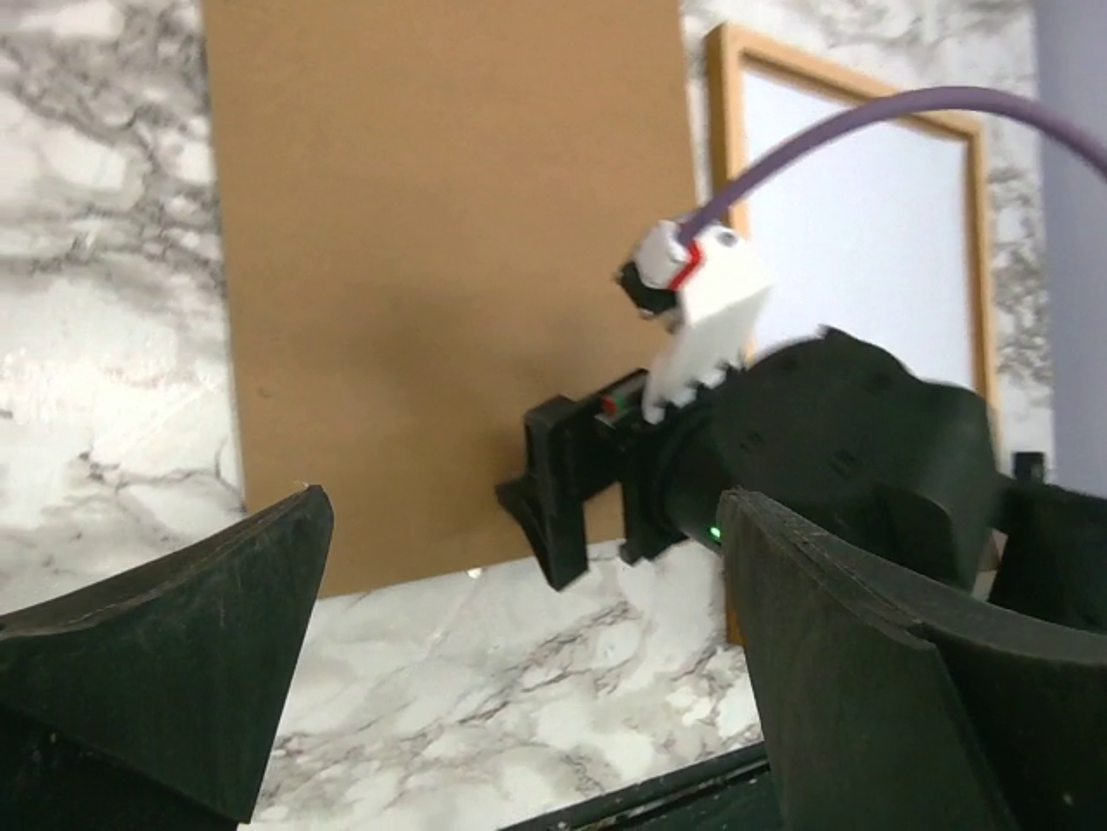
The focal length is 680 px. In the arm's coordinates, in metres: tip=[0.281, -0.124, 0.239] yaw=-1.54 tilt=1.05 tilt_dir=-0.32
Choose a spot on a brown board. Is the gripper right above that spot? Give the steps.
Brown board: pixel (447, 168)
Where the gripper would land: (317, 491)
Error right in the image: about 0.065 m
Error up in the image: about 0.180 m
Image right, in the arm's axes = (cos(yaw), sin(yaw)) = (cos(-1.54), sin(-1.54)) = (0.031, -1.000)
Image up, in the arm's axes = (-sin(yaw), cos(yaw)) = (1.000, 0.031)
Move = error right * image right + error up * image up = 0.065 * (0.031, -1.000) + 0.180 * (1.000, 0.031) = (0.182, -0.059) m
Goal = tip + move = (0.281, -0.124) + (0.182, -0.059) = (0.463, -0.183) m
Length of the move = sqrt(0.182^2 + (-0.059)^2) = 0.191 m
Lined up (within 0.02 m)? 0.191 >= 0.02, so no
